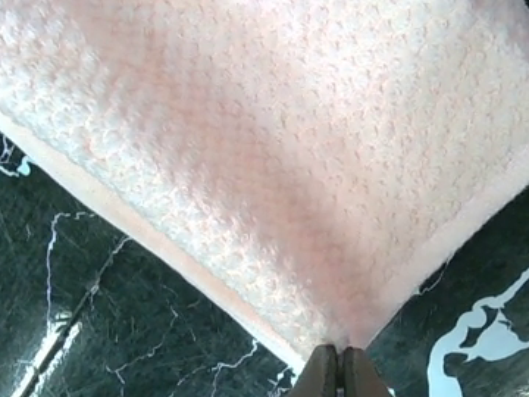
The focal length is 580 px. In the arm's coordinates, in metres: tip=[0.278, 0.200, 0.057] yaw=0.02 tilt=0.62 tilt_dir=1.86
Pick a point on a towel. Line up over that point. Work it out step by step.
Towel: at (300, 109)
Where the gripper would land: (368, 304)
Offset right in the picture ≈ -0.014 m
Offset up in the picture ≈ 0.062 m
Picture right, in the arm's axes = (cos(yaw), sin(yaw)) = (cos(0.02), sin(0.02)) = (1.000, 0.020)
Picture up, in the arm's axes = (-sin(yaw), cos(yaw)) = (-0.020, 1.000)
Move = offset right · picture right + offset up · picture up = -0.014 · (1.000, 0.020) + 0.062 · (-0.020, 1.000) = (-0.015, 0.062) m
Goal = tip + move = (0.278, 0.200) + (-0.015, 0.062) = (0.263, 0.262) m
Length of the move = √((-0.015)² + 0.062²) = 0.064 m
Lined up before the move (within 0.02 m)? 0.064 ≥ 0.02, so no
